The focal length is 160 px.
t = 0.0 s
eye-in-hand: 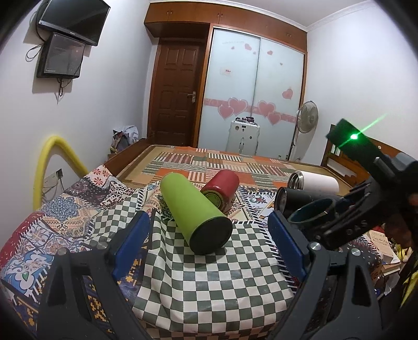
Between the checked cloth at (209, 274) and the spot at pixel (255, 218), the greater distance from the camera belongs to the spot at pixel (255, 218).
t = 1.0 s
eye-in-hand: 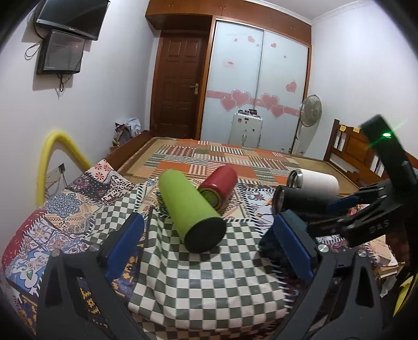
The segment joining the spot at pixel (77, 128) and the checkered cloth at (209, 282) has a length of 1.42 m.
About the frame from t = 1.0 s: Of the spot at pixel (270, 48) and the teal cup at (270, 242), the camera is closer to the teal cup at (270, 242).
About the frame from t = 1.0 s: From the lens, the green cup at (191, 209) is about 0.21 m away.
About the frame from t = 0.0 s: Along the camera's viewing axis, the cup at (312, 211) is 0.19 m out.
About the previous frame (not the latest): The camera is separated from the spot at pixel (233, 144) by 1.90 m.
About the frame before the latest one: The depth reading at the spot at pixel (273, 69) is 1.87 m.
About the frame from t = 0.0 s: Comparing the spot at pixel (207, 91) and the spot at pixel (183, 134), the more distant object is the spot at pixel (183, 134).
